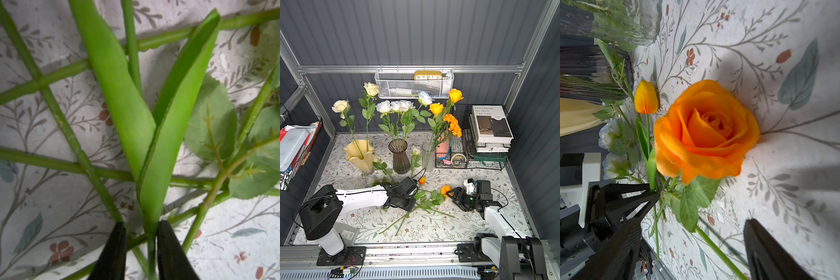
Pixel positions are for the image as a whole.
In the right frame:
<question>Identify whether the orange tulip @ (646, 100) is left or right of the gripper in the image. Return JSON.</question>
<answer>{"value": "left"}</answer>
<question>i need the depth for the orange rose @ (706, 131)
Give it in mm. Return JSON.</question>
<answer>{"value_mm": 97}</answer>
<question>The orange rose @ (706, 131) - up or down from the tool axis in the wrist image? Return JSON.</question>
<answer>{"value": "up"}</answer>
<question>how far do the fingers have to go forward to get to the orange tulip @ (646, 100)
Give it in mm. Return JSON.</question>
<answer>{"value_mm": 156}</answer>
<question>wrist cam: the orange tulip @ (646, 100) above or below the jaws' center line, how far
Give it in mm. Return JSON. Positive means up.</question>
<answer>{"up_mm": 31}</answer>
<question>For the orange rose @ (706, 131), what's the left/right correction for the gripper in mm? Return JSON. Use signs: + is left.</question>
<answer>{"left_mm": -7}</answer>
